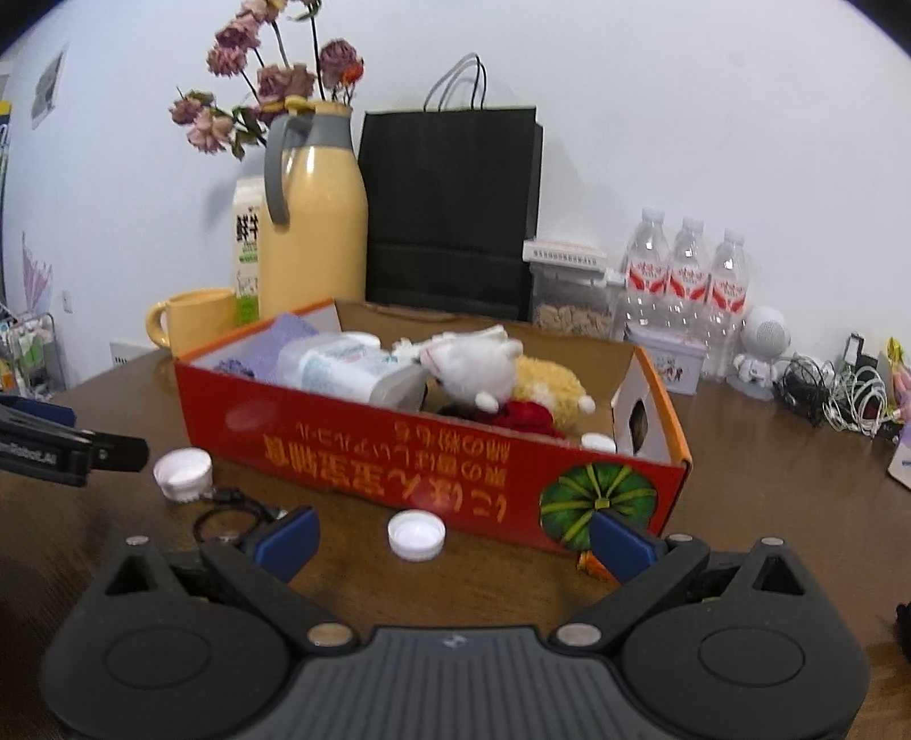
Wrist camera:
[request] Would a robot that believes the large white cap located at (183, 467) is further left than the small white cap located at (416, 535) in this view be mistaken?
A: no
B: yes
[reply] A: no
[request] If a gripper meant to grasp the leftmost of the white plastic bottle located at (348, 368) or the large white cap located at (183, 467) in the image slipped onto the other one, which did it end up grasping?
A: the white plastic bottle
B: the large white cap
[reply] A: the white plastic bottle
